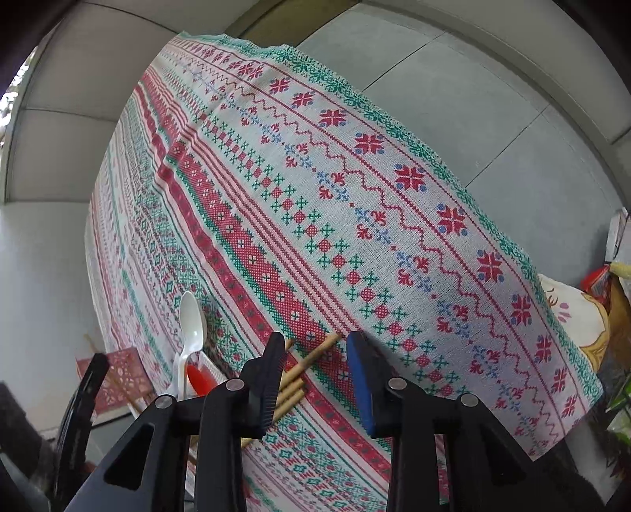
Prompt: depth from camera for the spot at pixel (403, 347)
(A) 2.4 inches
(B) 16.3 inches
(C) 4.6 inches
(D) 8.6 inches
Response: C

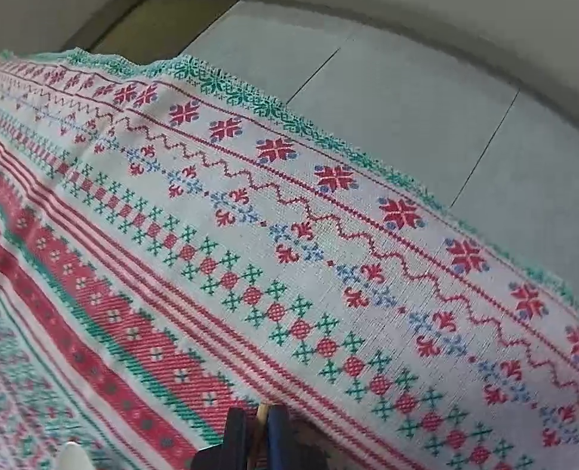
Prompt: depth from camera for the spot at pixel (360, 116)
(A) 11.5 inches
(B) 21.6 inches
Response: B

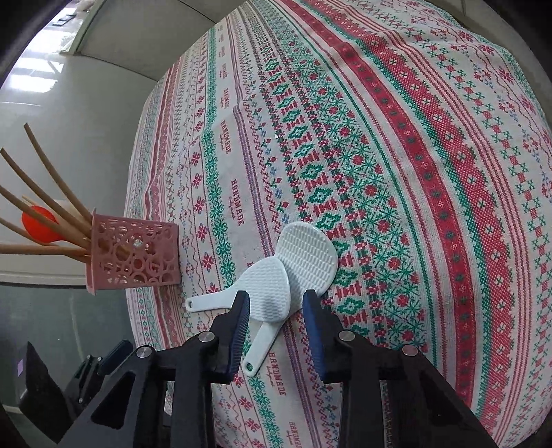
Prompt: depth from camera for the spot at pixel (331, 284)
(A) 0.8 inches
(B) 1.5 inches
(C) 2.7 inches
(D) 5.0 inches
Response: D

